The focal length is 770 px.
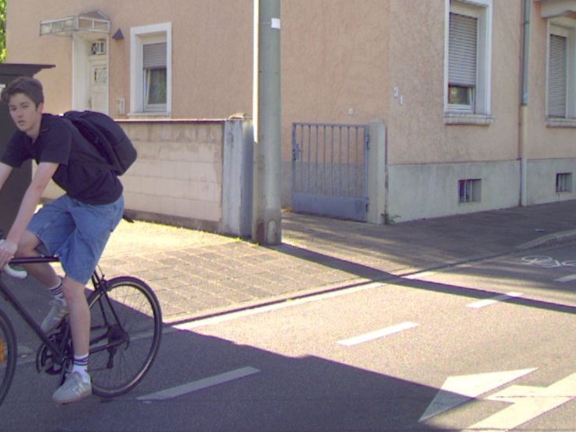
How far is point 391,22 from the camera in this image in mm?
12475

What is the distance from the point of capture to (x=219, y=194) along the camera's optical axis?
10.3m

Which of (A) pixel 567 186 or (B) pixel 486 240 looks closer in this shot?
(B) pixel 486 240

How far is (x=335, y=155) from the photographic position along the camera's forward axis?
1308 cm

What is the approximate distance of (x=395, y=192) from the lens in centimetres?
1272

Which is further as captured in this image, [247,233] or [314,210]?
[314,210]

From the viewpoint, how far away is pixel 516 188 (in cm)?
1603

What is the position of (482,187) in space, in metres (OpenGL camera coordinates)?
(3.46, 0.55, -15.16)

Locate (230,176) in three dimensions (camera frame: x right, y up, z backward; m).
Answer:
(-0.76, 0.49, -10.09)

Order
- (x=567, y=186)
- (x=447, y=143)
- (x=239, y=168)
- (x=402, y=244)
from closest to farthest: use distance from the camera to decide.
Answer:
(x=239, y=168)
(x=402, y=244)
(x=447, y=143)
(x=567, y=186)

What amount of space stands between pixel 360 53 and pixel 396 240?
3455 millimetres

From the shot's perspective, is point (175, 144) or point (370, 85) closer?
point (175, 144)

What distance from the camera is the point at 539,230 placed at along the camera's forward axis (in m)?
12.4

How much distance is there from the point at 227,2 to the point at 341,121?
3.58 metres

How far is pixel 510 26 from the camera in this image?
1550 centimetres

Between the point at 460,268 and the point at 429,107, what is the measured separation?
4.65 metres

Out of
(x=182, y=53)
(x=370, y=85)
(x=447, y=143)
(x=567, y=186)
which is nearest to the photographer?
(x=370, y=85)

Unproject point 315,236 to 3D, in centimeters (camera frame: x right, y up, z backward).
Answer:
(34, -25, -1058)

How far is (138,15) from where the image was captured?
1610cm

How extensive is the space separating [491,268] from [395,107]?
3944mm

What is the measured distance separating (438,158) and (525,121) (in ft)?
11.4

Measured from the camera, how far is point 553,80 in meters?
17.1

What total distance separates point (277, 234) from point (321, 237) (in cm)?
84
